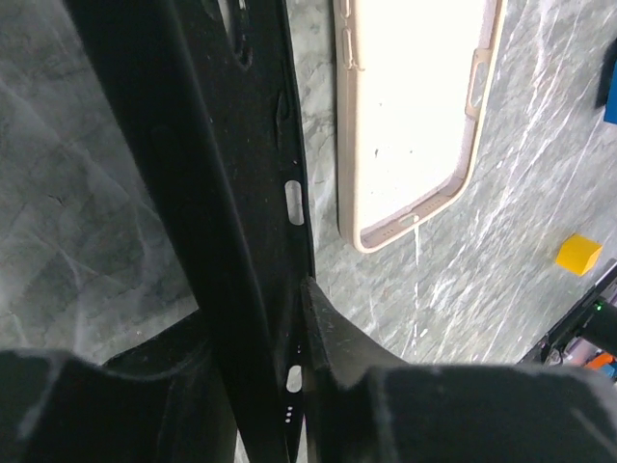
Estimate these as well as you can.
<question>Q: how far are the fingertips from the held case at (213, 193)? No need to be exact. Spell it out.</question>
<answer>Four inches</answer>
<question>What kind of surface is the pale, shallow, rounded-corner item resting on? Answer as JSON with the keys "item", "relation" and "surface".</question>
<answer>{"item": "pale shallow case", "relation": "on", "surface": "grey marble-patterned surface"}</answer>
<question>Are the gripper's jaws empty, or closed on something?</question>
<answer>Closed on something</answer>
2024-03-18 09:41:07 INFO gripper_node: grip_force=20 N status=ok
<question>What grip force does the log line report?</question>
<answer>20 N</answer>
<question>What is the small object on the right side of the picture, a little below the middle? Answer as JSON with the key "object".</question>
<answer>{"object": "yellow block"}</answer>
